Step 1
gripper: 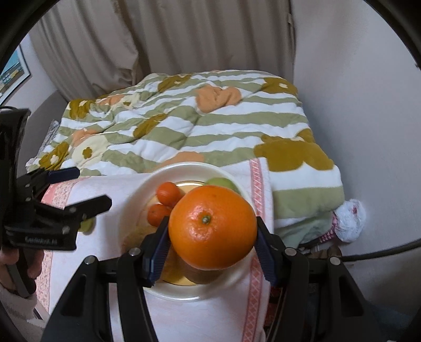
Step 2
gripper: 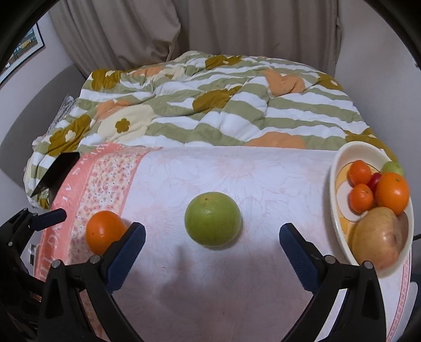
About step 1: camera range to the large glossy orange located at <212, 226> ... 0.084 m
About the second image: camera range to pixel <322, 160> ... 0.199 m
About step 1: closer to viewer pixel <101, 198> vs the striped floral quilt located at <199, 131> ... pixel <101, 198>
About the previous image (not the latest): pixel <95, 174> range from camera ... 0.586 m
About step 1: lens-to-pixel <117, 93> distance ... 0.955 m
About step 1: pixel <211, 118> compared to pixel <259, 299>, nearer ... pixel <259, 299>
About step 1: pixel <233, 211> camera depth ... 0.089 m
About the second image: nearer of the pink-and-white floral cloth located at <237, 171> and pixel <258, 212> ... pixel <258, 212>
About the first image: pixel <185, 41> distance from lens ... 0.848 m
